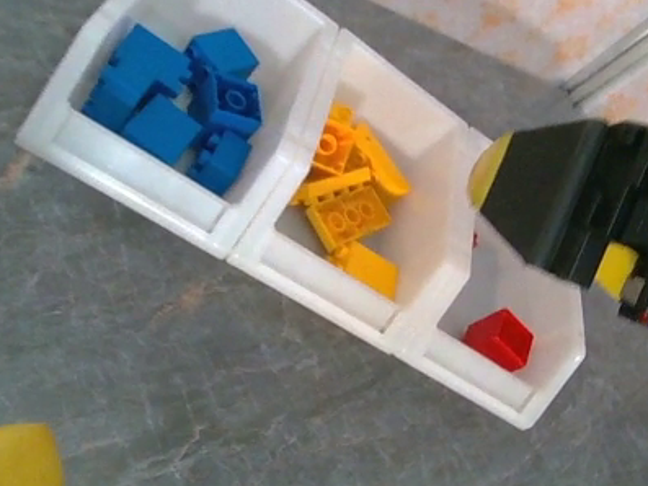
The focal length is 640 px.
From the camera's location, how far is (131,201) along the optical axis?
0.336m

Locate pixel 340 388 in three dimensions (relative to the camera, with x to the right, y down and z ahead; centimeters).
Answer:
(1.1, 8.9, 39.7)

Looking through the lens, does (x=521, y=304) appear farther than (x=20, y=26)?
Yes

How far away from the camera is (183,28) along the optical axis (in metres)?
0.437

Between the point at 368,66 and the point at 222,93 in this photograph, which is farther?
the point at 368,66

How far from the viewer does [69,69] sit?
12.38 inches

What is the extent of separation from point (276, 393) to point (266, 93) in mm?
207

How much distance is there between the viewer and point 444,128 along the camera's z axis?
18.47 inches

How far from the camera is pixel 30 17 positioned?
0.390 metres

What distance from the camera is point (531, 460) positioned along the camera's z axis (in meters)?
0.465

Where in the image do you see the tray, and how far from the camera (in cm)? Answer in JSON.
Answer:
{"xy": [226, 245], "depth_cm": 35.2}

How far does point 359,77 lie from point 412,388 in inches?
8.61

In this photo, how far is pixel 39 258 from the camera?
328 mm

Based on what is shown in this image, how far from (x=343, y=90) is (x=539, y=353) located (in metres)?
0.234

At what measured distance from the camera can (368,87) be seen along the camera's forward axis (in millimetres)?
456

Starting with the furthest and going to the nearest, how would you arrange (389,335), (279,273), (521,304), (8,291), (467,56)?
1. (467,56)
2. (521,304)
3. (389,335)
4. (279,273)
5. (8,291)

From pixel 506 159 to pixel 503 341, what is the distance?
22.5 cm

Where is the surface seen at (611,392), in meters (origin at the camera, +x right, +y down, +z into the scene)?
(0.258, 0.134, 0.566)
